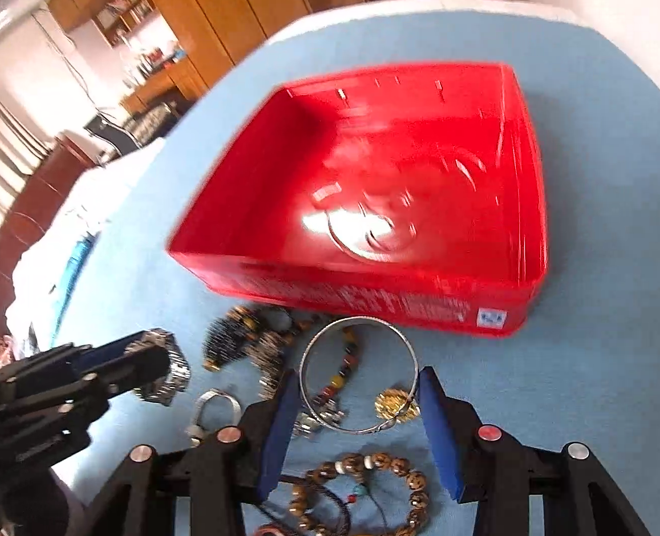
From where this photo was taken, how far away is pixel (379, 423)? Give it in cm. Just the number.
15.8

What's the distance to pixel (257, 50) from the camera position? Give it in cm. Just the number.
72.7

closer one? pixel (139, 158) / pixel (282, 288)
pixel (282, 288)

